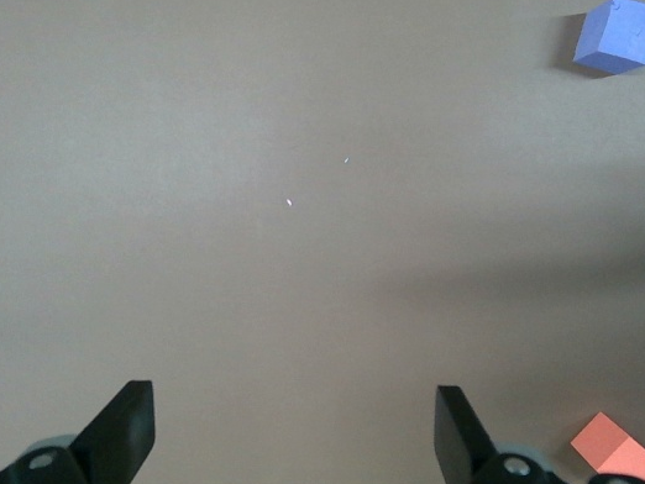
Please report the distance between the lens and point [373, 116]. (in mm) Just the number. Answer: 594
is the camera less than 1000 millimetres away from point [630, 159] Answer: Yes
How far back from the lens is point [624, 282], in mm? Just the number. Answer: 620
